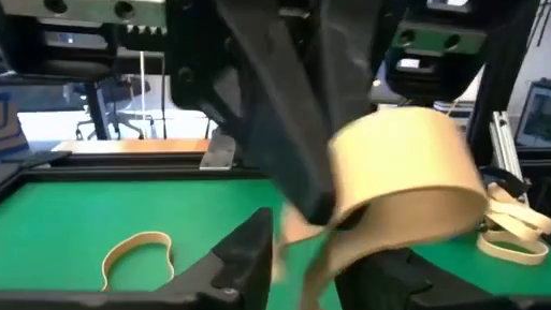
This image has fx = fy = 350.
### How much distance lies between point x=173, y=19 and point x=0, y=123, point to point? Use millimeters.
2993 mm

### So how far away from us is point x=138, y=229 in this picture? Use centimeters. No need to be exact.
43 cm

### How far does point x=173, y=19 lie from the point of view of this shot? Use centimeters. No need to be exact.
10 cm

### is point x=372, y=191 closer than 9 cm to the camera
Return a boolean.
true

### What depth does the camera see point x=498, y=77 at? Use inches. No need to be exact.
19 in

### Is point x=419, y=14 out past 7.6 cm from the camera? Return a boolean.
true

